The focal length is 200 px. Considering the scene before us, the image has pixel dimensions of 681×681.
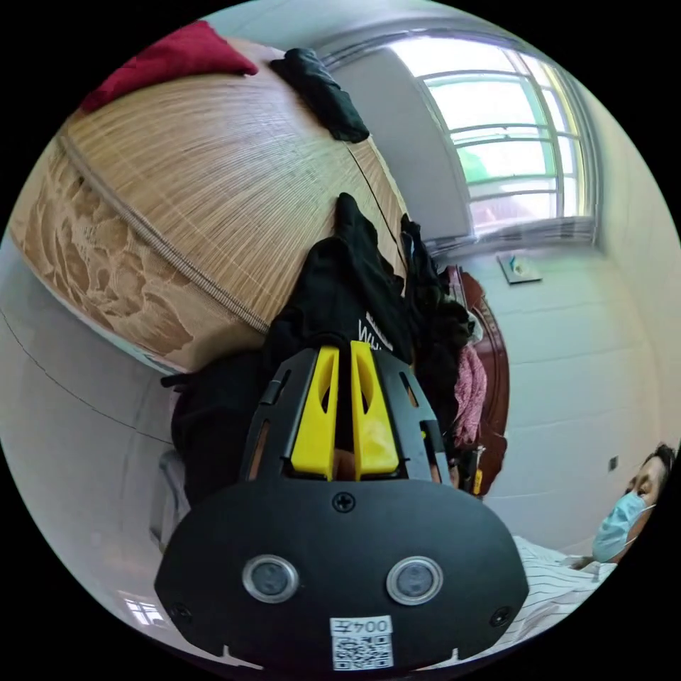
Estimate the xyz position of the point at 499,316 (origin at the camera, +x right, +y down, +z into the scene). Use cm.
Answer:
(201.7, -41.0, 215.7)

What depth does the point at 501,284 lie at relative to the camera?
231.8 centimetres

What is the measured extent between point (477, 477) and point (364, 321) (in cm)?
184.1

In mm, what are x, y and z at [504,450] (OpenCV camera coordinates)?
(1508, 975, 1391)

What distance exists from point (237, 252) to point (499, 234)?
3.78 metres

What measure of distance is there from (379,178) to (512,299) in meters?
2.39

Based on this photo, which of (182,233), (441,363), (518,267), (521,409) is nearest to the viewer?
(182,233)

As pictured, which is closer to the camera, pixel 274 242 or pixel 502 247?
pixel 274 242

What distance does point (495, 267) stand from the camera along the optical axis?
2478 mm

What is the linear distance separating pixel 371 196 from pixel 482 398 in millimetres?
1553

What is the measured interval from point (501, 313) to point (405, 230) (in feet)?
6.21

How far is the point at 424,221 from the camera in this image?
8.770ft

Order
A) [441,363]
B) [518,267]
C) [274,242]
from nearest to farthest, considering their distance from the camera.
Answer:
[274,242] < [441,363] < [518,267]

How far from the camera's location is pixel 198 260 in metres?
0.20

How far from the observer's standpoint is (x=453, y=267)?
8.791 ft

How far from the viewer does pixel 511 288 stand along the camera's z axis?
2196mm

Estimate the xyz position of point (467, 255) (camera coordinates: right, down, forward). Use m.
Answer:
(2.101, -1.597, 2.876)

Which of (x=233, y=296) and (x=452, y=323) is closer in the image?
(x=233, y=296)

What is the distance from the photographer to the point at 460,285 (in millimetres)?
2437

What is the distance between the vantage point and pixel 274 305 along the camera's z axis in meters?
0.31

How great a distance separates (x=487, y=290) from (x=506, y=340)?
872mm

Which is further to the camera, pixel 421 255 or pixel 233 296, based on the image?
pixel 421 255

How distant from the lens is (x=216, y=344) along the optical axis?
0.25m
